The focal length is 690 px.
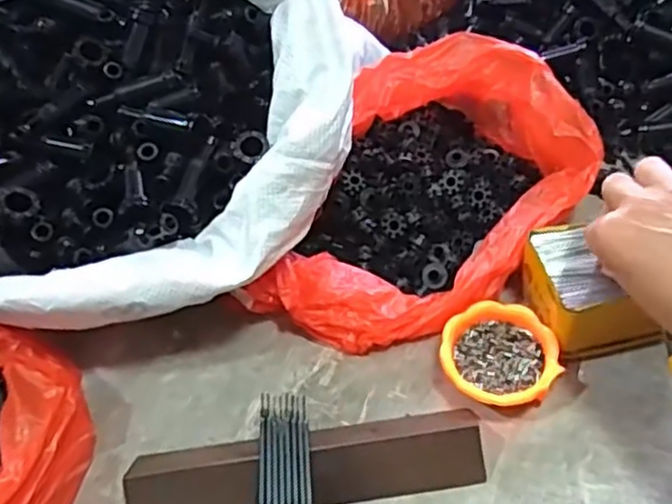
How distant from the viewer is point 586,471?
0.429 meters

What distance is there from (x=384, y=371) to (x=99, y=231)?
21.9 cm

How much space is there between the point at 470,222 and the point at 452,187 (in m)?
0.031

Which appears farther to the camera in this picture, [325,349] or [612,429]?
[325,349]

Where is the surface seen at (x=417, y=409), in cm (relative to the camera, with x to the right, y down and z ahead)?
(5.6, 10.5, 46.8)

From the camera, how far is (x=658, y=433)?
0.443m

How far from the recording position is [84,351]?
52.2cm

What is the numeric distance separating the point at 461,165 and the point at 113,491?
0.344 m

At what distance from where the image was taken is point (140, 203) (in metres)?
0.468

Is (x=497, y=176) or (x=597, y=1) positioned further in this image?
(x=597, y=1)

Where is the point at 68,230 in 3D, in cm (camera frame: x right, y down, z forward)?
(-18.5, -1.6, 49.1)

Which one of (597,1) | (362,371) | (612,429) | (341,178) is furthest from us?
(597,1)

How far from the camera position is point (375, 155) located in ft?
1.828

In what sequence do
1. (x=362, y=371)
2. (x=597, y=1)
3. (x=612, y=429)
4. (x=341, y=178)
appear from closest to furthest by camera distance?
(x=612, y=429) → (x=362, y=371) → (x=341, y=178) → (x=597, y=1)

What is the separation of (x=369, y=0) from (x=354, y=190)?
0.892ft

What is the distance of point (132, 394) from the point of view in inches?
19.88

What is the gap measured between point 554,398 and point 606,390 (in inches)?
1.45

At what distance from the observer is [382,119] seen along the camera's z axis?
0.587 meters

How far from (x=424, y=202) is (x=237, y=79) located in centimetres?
17.7

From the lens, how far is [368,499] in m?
0.434

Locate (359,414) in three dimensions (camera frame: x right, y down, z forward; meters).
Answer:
(0.017, 0.108, 0.472)

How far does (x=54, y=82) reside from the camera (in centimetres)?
54.5

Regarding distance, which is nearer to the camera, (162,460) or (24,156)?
(162,460)
